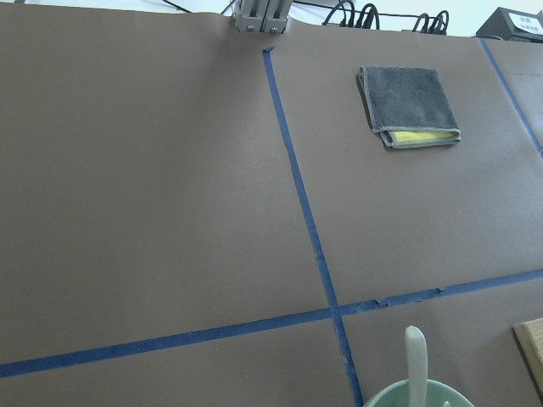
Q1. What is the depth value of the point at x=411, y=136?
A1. 50.9 centimeters

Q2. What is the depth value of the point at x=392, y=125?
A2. 50.7 centimeters

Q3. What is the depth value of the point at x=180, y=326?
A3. 34.6 centimeters

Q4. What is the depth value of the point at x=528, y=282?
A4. 46.8 centimeters

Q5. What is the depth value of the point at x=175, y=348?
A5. 33.6 centimeters

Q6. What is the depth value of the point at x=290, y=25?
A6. 55.5 centimeters

